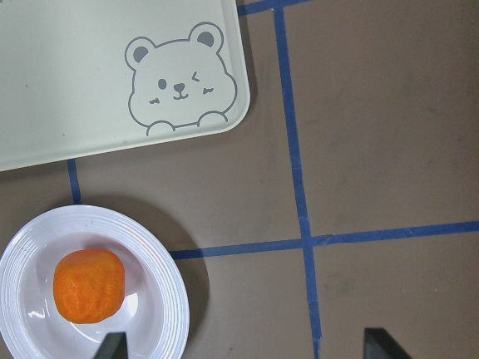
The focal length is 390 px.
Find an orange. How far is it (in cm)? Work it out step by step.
Pixel: (90, 274)
Endpoints: (88, 249), (88, 322)
Apparent size = 322 - 249 = 73 px
Actual size ≈ 7.3 cm
Distance from the camera = focal length × actual size / apparent size = 390 × 7.3 / 73 = 39.0 cm
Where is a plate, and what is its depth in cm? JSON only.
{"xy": [52, 348], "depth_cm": 44.3}
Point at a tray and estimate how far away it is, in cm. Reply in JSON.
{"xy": [64, 79], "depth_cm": 42.0}
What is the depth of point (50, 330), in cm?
44.6
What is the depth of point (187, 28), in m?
0.391
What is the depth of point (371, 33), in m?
0.364
